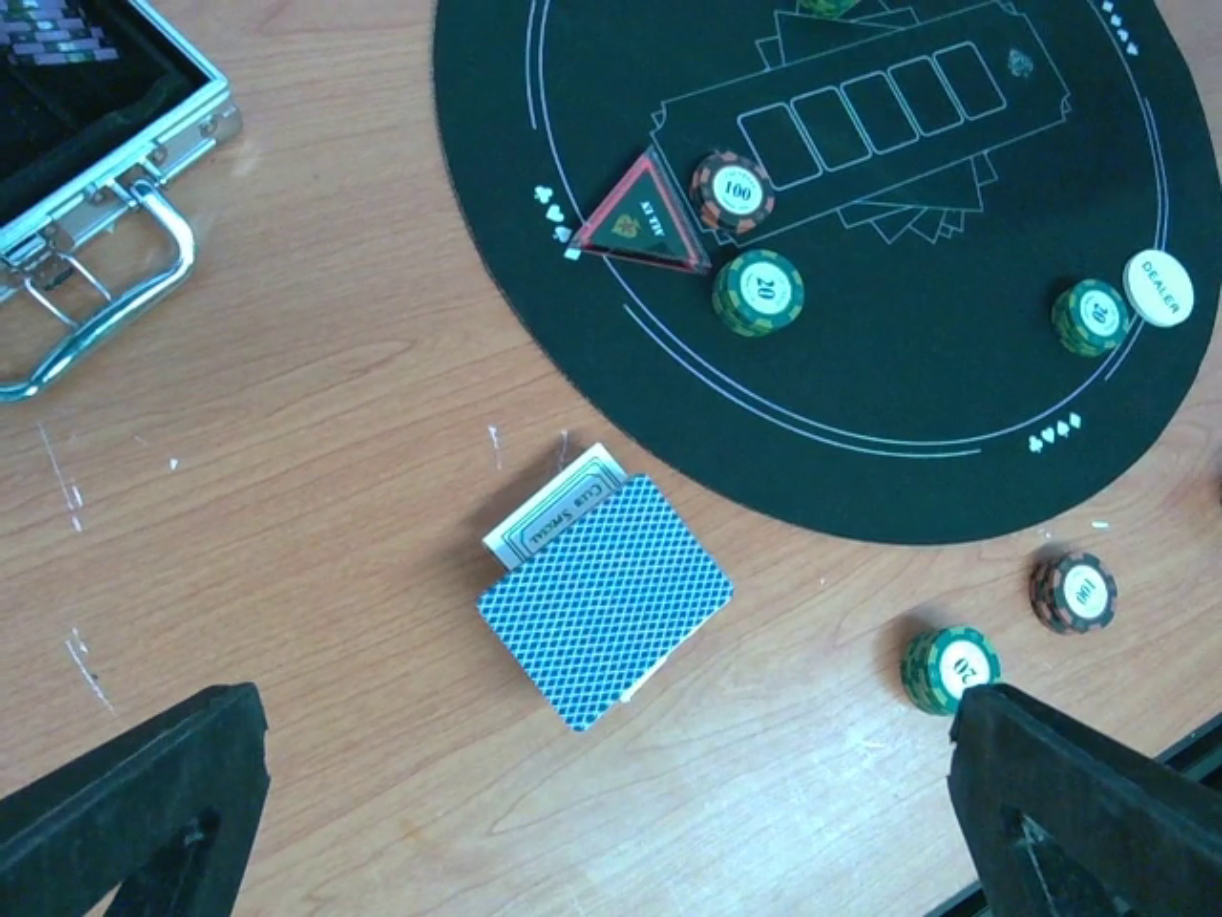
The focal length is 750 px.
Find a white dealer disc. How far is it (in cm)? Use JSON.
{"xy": [1159, 295], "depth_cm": 43.7}
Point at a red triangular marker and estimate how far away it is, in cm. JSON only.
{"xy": [638, 224], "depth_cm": 36.4}
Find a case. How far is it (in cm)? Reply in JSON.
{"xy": [100, 132], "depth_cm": 28.5}
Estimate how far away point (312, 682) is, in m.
0.29
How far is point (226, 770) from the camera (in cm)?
8.6
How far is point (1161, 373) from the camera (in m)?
0.43
